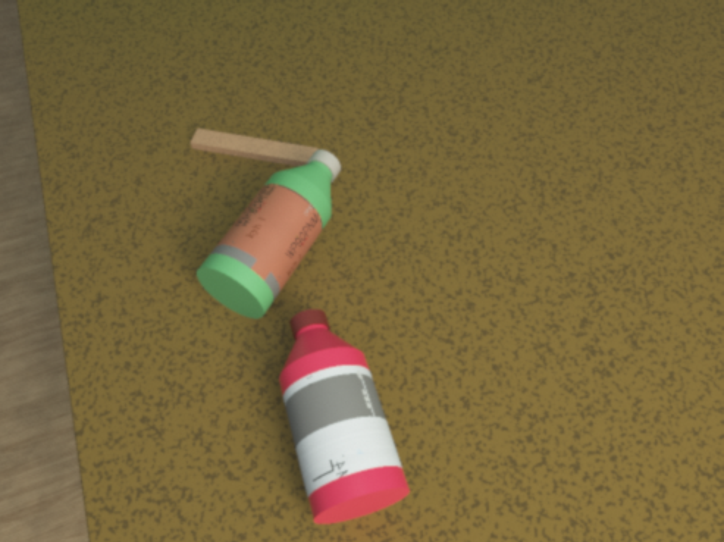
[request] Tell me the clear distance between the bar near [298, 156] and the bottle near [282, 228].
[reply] ~0.022 m.
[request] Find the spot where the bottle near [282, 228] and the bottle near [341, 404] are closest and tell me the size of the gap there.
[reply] ~0.026 m.
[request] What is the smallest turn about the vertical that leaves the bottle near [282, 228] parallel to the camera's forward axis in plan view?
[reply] ~27°.
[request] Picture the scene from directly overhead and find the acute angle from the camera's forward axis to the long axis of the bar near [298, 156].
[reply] ~78°.
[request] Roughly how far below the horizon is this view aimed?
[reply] ~57°.
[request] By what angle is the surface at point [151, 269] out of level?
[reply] ~0°.
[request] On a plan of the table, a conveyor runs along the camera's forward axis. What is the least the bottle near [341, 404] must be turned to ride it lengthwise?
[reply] ~18°.
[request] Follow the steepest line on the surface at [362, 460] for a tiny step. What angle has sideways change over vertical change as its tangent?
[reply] ~79°.
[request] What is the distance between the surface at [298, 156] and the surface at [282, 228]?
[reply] ~0.139 m.
